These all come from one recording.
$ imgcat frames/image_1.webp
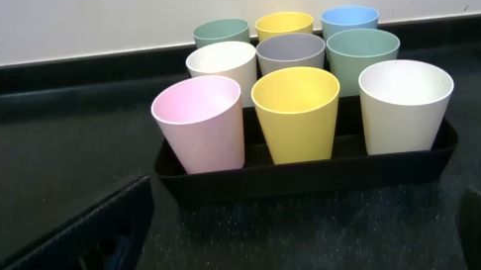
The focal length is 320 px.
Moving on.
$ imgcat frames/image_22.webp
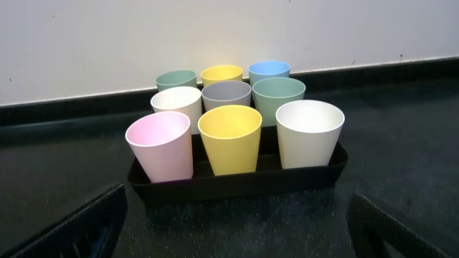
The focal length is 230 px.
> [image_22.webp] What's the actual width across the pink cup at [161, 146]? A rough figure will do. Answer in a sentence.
A gripper closing on the pink cup at [161, 146] needs an opening of about 3 in.
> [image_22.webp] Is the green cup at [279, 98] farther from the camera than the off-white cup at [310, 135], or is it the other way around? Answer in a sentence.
Of the green cup at [279, 98] and the off-white cup at [310, 135], the more remote from the camera is the green cup.
